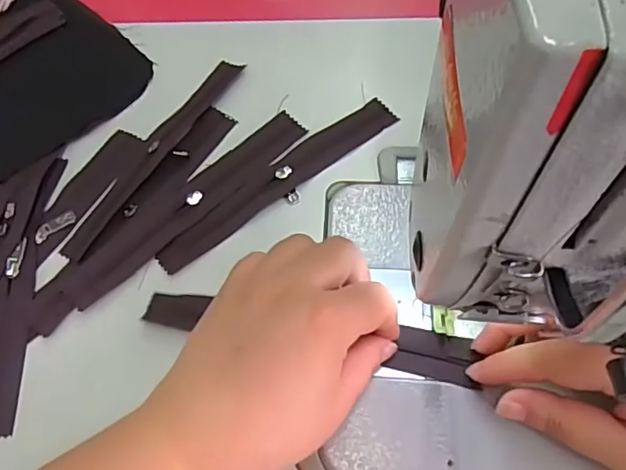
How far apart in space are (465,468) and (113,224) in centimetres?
24.3

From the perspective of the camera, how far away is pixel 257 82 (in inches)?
15.65

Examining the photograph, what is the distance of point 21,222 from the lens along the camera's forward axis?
33.6 cm

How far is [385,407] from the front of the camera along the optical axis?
0.282 metres

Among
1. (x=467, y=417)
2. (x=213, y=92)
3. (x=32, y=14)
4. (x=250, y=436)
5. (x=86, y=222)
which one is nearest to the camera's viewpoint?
(x=250, y=436)

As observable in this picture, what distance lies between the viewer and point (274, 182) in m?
0.351

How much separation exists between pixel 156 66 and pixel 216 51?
48mm

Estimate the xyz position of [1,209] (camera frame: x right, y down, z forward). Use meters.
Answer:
(-0.201, -0.016, 0.338)

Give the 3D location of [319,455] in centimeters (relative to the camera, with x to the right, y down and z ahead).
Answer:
(0.3, 11.0, 27.1)

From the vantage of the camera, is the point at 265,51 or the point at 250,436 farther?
the point at 265,51

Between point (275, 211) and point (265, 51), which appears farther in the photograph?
point (265, 51)

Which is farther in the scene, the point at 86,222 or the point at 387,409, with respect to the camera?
the point at 86,222

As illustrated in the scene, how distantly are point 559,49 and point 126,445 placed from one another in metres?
0.204

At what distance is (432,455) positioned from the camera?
27.2 centimetres

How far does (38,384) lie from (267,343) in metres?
0.154

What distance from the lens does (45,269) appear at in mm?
327

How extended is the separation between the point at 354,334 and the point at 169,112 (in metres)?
0.232

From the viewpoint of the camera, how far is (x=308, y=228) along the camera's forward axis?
0.341 metres

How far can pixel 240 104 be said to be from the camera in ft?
1.277

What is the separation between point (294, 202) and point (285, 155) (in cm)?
3.6

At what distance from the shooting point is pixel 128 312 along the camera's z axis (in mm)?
312

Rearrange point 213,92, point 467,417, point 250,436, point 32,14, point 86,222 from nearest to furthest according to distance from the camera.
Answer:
point 250,436 → point 467,417 → point 86,222 → point 213,92 → point 32,14

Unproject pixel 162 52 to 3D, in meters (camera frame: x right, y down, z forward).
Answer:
(-0.118, -0.142, 0.418)
